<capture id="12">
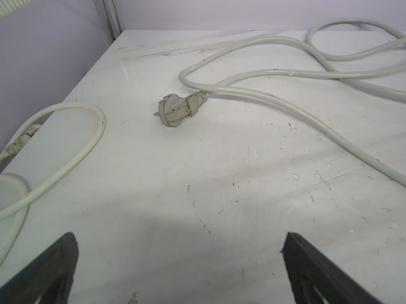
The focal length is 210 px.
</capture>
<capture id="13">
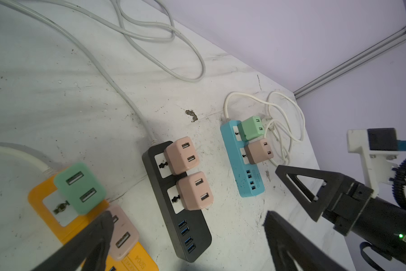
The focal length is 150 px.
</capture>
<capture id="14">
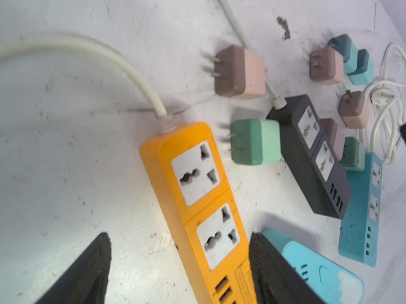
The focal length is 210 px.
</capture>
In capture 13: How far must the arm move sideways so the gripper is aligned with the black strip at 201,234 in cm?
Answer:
1.6 centimeters right.
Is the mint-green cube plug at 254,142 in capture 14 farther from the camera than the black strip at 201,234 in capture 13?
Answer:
No.
